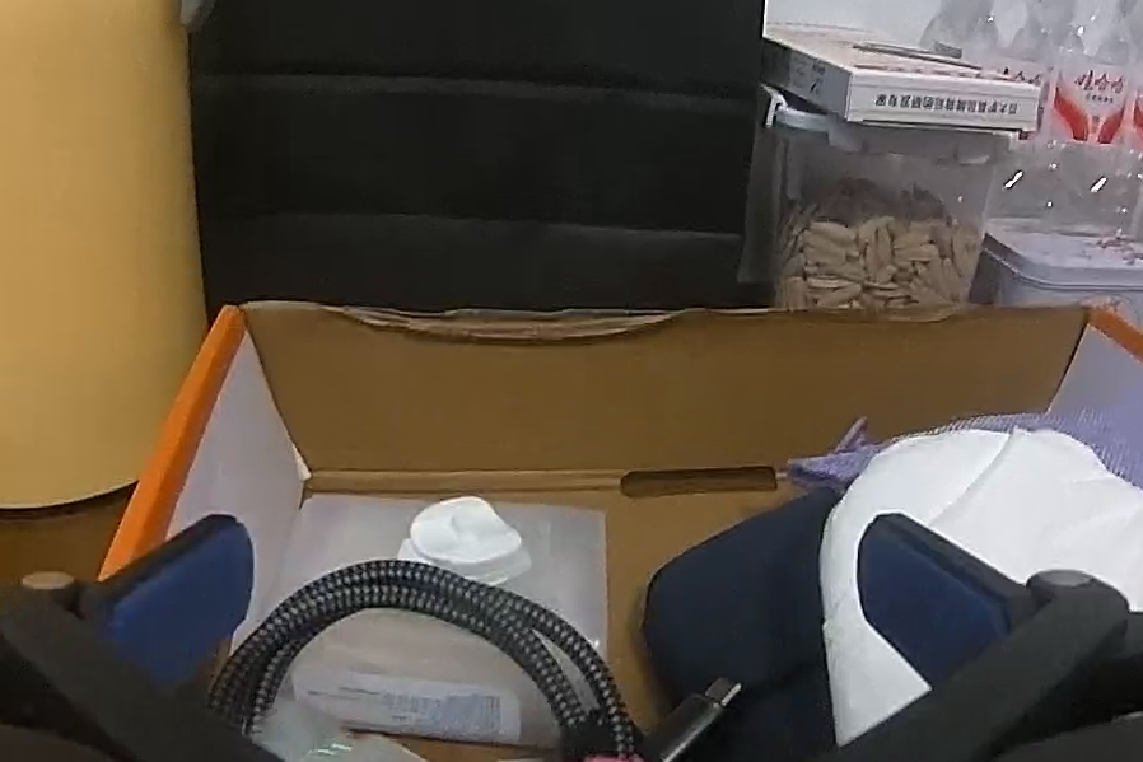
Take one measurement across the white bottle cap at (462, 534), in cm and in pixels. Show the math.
True size ≈ 2.9 cm
Edges: (414, 520), (529, 554)
Size in the image = √((529 − 414)² + (554 − 520)²) = 120 px
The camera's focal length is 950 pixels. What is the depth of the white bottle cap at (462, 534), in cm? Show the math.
Depth = focal length × true size ÷ size in the image = 950 × 2.9 ÷ 120 = 23.0 cm
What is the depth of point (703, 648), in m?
0.22
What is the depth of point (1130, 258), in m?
0.43
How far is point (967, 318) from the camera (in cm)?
32.8
